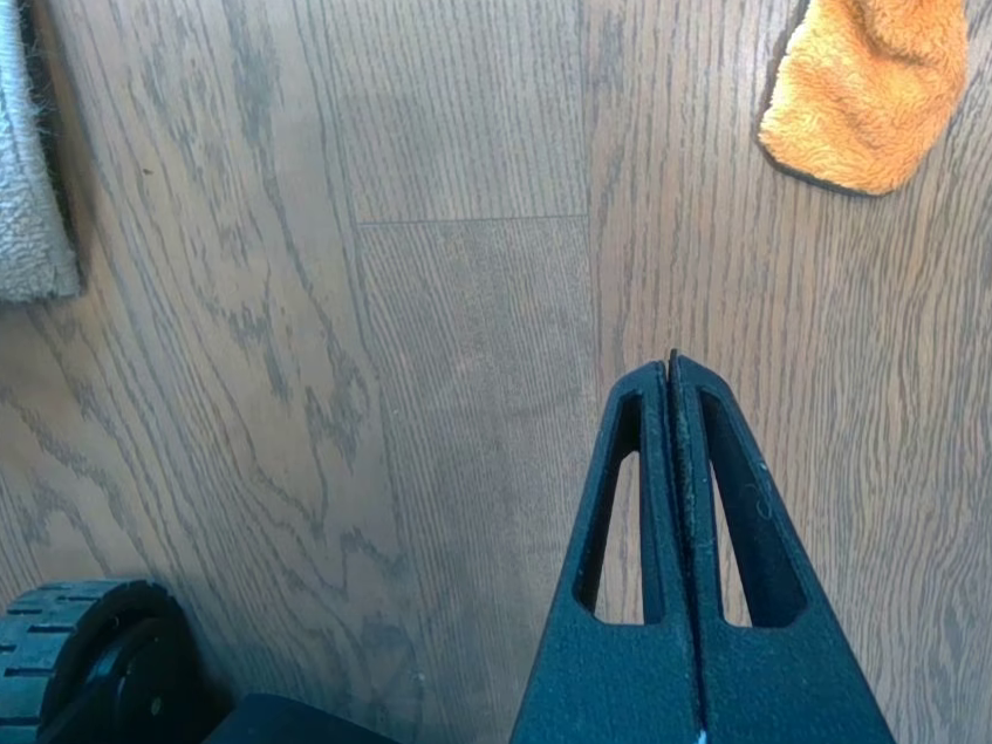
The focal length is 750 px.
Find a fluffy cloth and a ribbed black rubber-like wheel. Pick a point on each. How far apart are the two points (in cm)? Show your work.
Fluffy cloth: at (867, 91), depth ≈ 34.9 cm
Ribbed black rubber-like wheel: at (45, 642), depth ≈ 39.4 cm
Offset in the image plane ≈ 50.1 cm
Depth offset = 39.4 - 34.9 = 4.5 cm
Straight-line distance = √(offset in the image plane² + depth offset²) = √(50.1² + 4.5²) = 50.3 cm
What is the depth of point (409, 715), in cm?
52.5
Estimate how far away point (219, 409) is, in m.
0.446
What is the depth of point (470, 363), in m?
0.431
